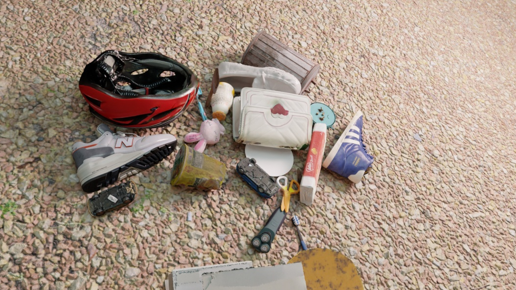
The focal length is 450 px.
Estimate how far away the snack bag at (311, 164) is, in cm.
117.6
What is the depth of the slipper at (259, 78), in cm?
122.1
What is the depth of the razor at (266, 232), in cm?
105.7
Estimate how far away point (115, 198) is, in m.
0.943
